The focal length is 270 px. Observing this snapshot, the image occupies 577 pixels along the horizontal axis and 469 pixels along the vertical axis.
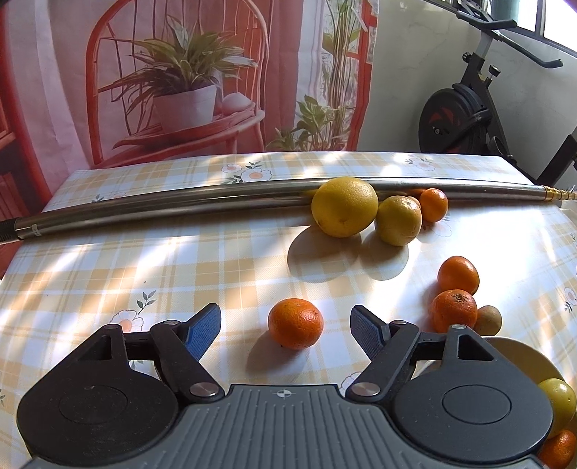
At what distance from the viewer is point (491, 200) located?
0.322m

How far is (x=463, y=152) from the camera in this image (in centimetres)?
98.2

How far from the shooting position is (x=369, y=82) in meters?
0.838

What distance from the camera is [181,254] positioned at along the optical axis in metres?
0.224

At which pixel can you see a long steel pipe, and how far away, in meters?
[179,205], 0.248 meters

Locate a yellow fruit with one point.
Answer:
[559, 401]

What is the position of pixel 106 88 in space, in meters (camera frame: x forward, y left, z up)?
(0.340, 0.308, 0.252)

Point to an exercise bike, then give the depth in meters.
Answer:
[469, 117], 0.889 meters

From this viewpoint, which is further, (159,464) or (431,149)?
(431,149)

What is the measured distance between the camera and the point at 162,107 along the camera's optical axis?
0.441m

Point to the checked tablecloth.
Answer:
(143, 260)

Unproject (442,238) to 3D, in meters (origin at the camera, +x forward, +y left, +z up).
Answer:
(0.256, -0.161, -0.003)

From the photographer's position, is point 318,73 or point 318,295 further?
point 318,73

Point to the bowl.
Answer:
(524,355)

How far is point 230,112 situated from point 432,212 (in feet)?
1.558

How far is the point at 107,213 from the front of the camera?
235mm

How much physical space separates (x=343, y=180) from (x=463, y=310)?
14.3 cm

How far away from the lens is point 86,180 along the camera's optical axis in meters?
0.325

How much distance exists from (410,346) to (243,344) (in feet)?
0.394

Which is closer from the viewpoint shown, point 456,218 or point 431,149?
point 456,218

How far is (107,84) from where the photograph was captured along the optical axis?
33.7 cm

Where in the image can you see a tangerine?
[557,449]

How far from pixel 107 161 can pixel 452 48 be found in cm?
160.4
